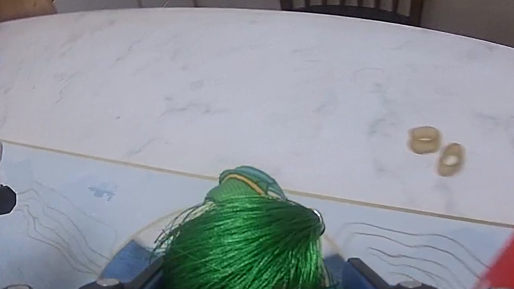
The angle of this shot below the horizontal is 48 degrees.
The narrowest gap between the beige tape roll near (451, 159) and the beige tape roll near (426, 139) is 1 cm.
